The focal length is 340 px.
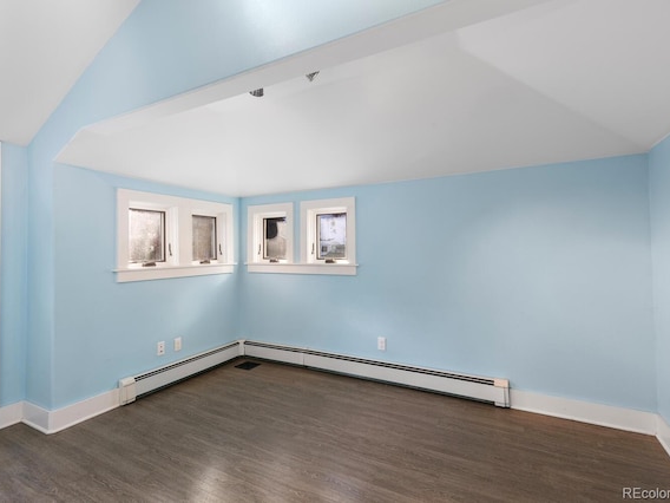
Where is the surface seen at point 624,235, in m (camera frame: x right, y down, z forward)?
(2.13, -0.12, 2.57)

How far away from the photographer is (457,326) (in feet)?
10.2

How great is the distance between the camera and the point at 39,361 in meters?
2.49

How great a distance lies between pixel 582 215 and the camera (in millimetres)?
2680

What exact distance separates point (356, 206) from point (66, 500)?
3.05 m

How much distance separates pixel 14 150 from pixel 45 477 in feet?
7.70

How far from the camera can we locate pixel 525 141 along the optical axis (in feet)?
8.18

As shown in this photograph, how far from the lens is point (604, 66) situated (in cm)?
166

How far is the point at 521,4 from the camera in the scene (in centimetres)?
101

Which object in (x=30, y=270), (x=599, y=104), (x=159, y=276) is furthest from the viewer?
(x=159, y=276)

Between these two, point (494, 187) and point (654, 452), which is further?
point (494, 187)

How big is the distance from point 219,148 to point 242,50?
1.59m

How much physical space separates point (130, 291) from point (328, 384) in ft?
6.81

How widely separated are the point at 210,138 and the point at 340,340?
2368mm

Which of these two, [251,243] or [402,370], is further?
[251,243]

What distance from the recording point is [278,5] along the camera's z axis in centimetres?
130

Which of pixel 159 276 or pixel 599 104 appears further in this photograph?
pixel 159 276

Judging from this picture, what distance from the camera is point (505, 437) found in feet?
7.88

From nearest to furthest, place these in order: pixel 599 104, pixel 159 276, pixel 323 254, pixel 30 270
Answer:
pixel 599 104 < pixel 30 270 < pixel 159 276 < pixel 323 254

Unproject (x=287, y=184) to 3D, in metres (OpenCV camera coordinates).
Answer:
(-0.53, -0.73, 3.63)

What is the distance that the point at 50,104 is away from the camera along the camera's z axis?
2.29 meters

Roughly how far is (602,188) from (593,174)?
0.12 metres

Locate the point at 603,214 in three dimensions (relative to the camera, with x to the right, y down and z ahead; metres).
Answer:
(2.02, -0.28, 2.62)
